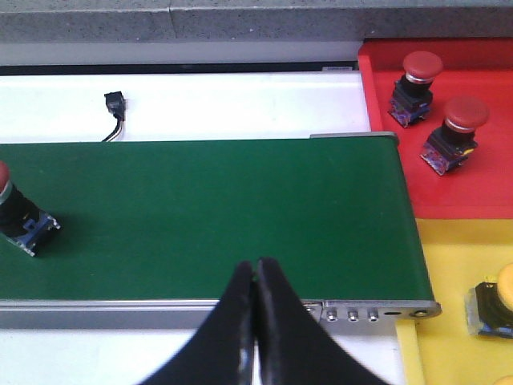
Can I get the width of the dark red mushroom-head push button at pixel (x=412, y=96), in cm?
4.0 cm
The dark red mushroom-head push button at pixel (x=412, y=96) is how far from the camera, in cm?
41.7 cm
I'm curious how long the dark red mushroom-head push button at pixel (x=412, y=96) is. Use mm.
81 mm
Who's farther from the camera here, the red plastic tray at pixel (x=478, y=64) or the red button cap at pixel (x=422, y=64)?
the red plastic tray
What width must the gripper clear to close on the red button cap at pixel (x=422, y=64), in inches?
1.4 in
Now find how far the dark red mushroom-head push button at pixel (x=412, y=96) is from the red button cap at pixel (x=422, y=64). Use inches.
1.4 in
